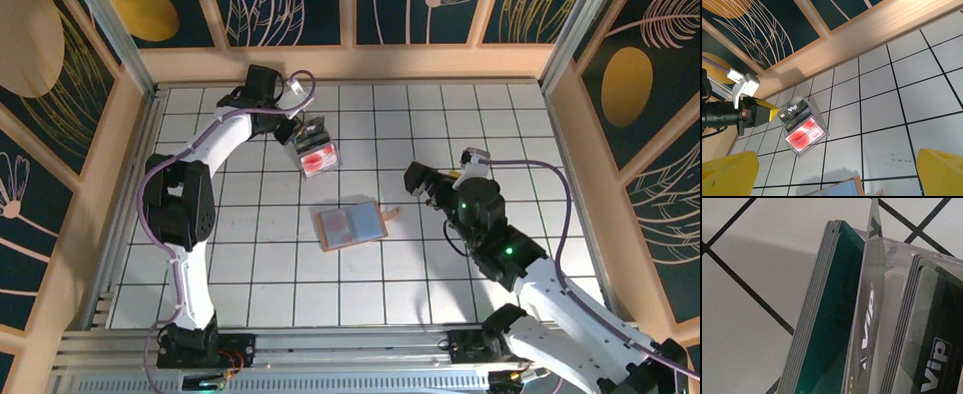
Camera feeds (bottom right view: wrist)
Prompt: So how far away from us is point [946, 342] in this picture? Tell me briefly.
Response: Depth: 6 in.

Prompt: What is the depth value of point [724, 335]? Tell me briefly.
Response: I'd say 8 in.

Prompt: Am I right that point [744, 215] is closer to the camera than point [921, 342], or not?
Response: nope

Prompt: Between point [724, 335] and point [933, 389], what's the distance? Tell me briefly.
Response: Roughly 5 in.

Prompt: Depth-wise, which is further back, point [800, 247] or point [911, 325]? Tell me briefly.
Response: Looks like point [800, 247].

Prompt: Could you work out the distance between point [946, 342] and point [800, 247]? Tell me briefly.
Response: Close to 4 in.

